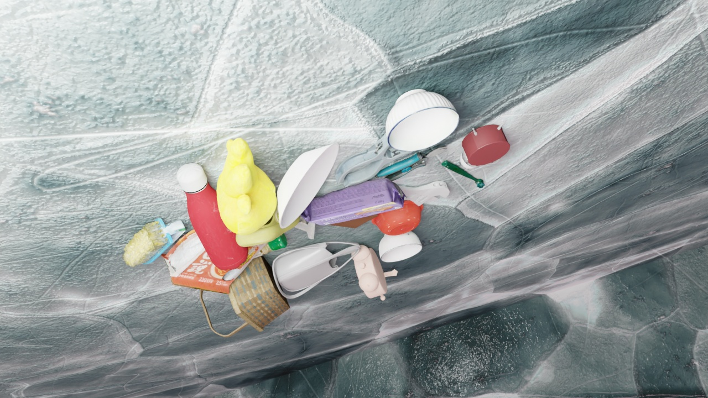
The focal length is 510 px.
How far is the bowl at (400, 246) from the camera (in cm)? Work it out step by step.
Edges: (378, 249), (421, 244)
Physical size across the line of sight ~ 11.5 cm
Size in pixels = sqrt((421 - 378)**2 + (249 - 244)**2) = 43 px
Distance = focal length * physical size / size in pixels = 510 * 11.5 / 43 = 136.4 cm
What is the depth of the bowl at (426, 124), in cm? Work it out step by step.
Edges: (385, 120), (458, 120)
Physical size across the line of sight ~ 11.7 cm
Size in pixels = 458 - 385 = 73 px
Distance = focal length * physical size / size in pixels = 510 * 11.7 / 73 = 81.7 cm
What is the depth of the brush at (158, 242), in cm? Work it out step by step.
Edges: (129, 266), (181, 220)
Physical size across the line of sight ~ 13.6 cm
Size in pixels = sqrt((181 - 129)**2 + (266 - 220)**2) = 69 px
Distance = focal length * physical size / size in pixels = 510 * 13.6 / 69 = 100.5 cm
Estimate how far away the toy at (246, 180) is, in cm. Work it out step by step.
Edges: (242, 138), (242, 234)
Physical size across the line of sight ~ 15.2 cm
Size in pixels = 234 - 138 = 96 px
Distance = focal length * physical size / size in pixels = 510 * 15.2 / 96 = 80.8 cm
